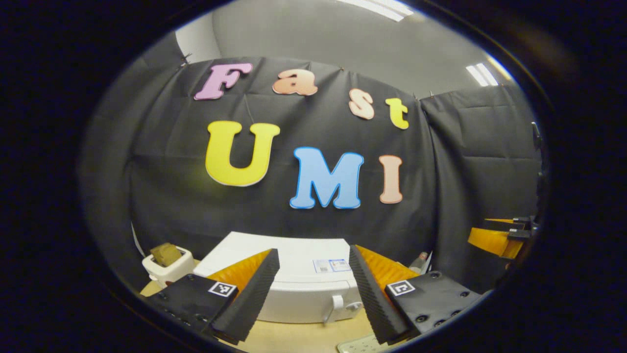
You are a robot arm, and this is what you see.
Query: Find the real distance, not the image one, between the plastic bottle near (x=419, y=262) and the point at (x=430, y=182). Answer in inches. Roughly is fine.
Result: roughly 27 in
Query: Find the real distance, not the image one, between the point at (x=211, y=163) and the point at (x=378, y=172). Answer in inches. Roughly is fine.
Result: roughly 35 in
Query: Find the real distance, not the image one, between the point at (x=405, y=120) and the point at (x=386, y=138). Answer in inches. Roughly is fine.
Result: roughly 13 in
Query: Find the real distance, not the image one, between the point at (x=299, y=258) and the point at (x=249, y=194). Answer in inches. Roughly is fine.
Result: roughly 15 in
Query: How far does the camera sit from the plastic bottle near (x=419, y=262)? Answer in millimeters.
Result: Roughly 441 mm from the viewpoint.
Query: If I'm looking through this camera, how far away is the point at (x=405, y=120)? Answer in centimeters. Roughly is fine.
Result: Depth: 100 cm.
